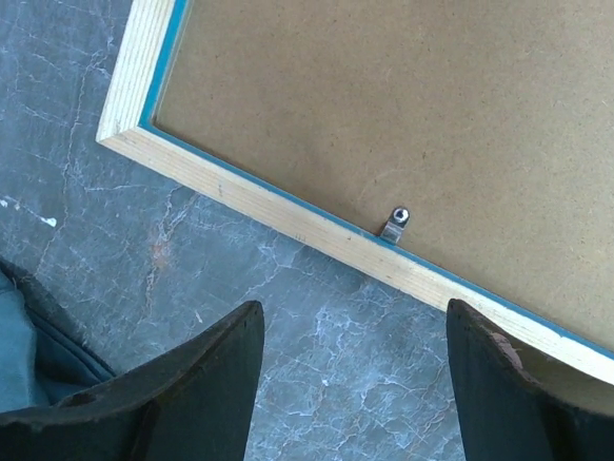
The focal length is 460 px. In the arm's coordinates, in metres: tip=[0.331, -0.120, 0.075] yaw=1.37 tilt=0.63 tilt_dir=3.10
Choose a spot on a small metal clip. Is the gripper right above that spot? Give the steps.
Small metal clip: at (393, 227)
Where the gripper would land: (368, 266)
Error right in the image ≈ 0.011 m
Error up in the image ≈ 0.017 m
Image right, in the arm's axes = (cos(yaw), sin(yaw)) = (cos(1.37), sin(1.37)) = (0.199, 0.980)
Image up, in the arm's axes = (-sin(yaw), cos(yaw)) = (-0.980, 0.199)
Move = error right · image right + error up · image up = 0.011 · (0.199, 0.980) + 0.017 · (-0.980, 0.199) = (-0.014, 0.014) m
Target = tip + move = (0.331, -0.120) + (-0.014, 0.014) = (0.317, -0.106) m
Length of the move = √((-0.014)² + 0.014²) = 0.01980 m
Lined up (within 0.02 m)? 0.01980 < 0.02, so yes
